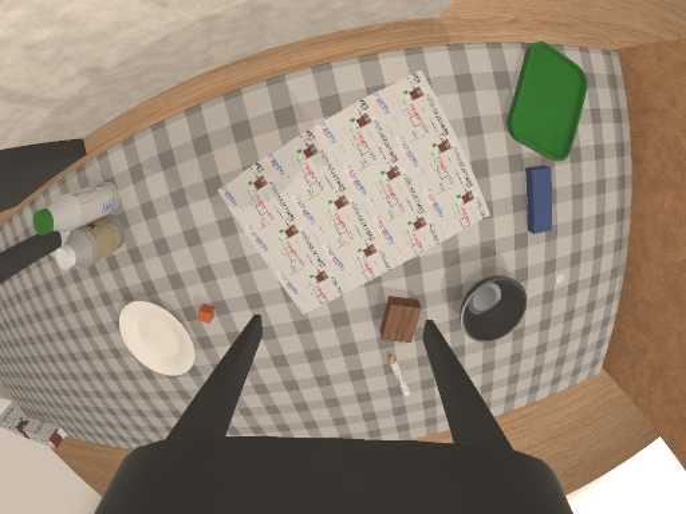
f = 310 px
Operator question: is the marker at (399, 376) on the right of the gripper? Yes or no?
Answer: Yes
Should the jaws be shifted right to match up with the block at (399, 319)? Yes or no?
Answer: Yes
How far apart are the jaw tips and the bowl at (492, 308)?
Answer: That's about 15.6 inches.
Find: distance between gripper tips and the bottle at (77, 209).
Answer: Something like 14.9 inches.
